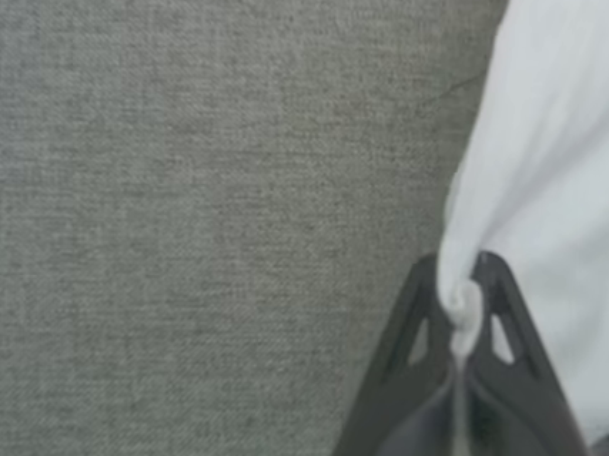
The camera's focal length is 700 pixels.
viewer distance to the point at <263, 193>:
15 centimeters
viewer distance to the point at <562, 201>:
13 centimeters
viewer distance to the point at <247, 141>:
15 centimeters
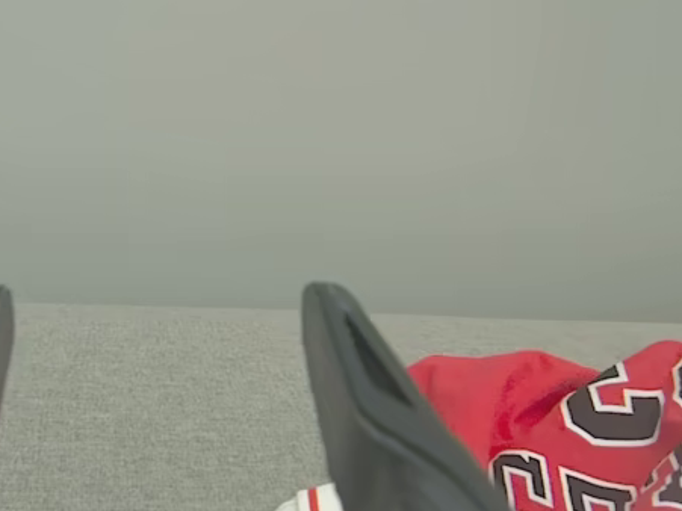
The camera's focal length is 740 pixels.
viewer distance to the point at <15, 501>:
28 centimeters
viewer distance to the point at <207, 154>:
65 centimeters
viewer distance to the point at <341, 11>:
62 centimeters
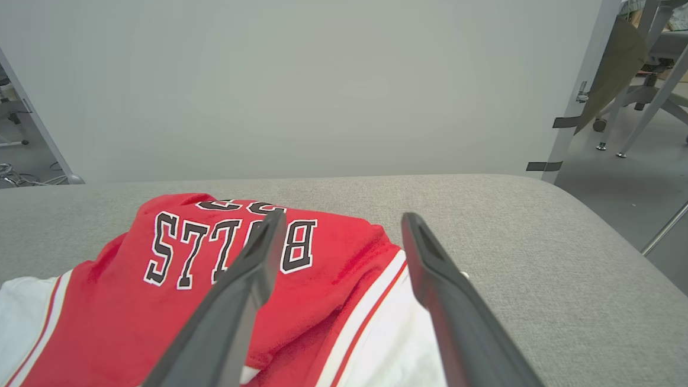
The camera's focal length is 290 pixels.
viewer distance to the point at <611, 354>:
21 centimeters
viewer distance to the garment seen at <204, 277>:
23 centimeters
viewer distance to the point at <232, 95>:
58 centimeters
